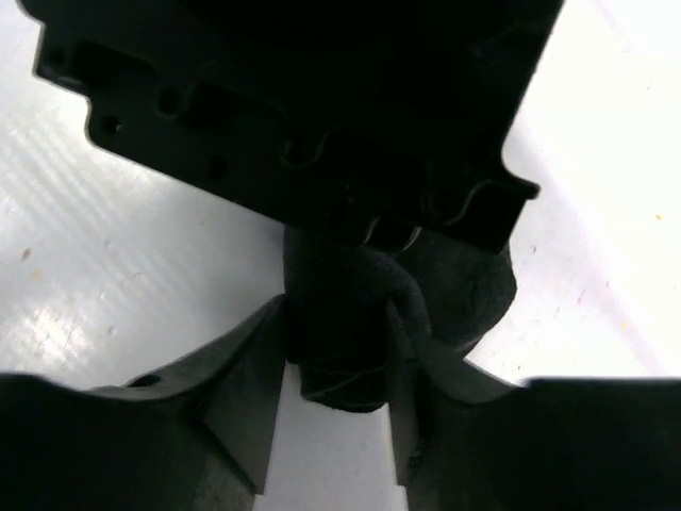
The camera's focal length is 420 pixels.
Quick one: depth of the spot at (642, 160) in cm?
~22.5 cm.

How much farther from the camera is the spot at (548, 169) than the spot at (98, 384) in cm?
~6.6 cm.

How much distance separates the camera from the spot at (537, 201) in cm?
~20.0 cm.

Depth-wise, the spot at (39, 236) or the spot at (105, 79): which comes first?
The spot at (105, 79).

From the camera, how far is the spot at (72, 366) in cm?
~13.6 cm.

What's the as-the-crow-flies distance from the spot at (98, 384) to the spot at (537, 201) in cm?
~19.7 cm.

